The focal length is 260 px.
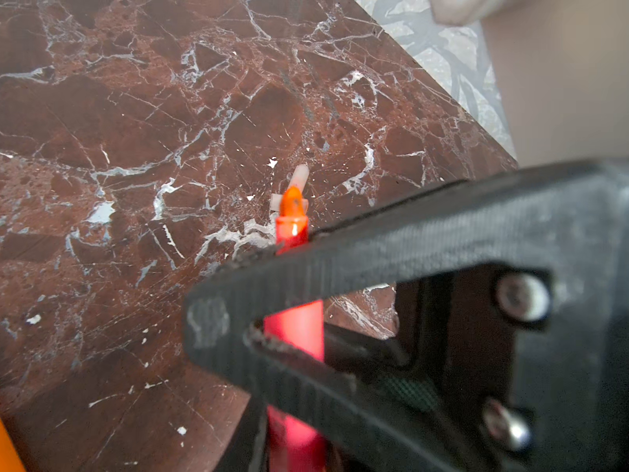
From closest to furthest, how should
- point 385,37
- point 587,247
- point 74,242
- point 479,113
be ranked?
point 587,247 < point 74,242 < point 385,37 < point 479,113

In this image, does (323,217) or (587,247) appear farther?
(323,217)

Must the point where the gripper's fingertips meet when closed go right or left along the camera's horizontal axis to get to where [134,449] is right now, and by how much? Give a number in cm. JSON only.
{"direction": "left", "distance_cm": 10.0}

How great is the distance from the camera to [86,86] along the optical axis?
0.235 m

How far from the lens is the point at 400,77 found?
465 millimetres

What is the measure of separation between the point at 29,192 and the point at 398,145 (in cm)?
39.2

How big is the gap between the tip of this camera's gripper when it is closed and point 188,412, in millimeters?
120

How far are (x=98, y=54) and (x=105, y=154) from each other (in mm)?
122

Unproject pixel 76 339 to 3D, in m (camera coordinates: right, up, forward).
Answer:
(-0.153, -0.062, 0.160)

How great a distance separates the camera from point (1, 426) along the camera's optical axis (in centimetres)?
13.0

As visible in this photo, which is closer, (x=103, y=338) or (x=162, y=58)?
(x=103, y=338)

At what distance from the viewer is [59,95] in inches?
8.75

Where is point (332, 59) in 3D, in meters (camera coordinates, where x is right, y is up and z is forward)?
(0.027, 0.253, 0.409)

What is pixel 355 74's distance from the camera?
0.416m

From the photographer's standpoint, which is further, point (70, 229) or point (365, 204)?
point (365, 204)

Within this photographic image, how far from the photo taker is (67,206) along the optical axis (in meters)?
0.189

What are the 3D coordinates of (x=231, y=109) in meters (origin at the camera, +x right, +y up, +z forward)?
(-0.094, 0.133, 0.292)

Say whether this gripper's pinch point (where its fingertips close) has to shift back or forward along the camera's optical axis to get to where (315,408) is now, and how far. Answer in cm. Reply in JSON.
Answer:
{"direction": "back", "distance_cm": 4.3}

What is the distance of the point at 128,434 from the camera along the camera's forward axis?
0.499 feet

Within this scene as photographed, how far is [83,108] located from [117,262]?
147 millimetres

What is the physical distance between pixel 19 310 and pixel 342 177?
0.946ft

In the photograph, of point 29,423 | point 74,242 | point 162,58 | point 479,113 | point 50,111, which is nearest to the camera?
point 29,423

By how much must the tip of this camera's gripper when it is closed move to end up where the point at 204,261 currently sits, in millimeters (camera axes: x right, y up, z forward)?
(-84, 31, 117)

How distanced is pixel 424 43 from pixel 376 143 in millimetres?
352

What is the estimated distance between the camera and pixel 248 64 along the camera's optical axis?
0.334 metres

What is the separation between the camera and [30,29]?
9.37 inches

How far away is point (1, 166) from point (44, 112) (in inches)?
2.27
